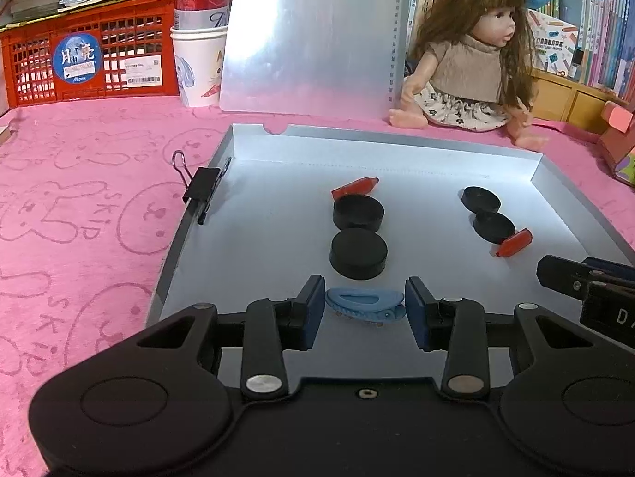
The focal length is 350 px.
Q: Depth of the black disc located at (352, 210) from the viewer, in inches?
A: I'd say 8.9 in.
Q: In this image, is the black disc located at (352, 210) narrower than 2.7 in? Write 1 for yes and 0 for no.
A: 1
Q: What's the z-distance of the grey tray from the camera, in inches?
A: I'd say 8.3 in.
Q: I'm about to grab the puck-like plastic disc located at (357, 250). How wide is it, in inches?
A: About 1.2 in across.
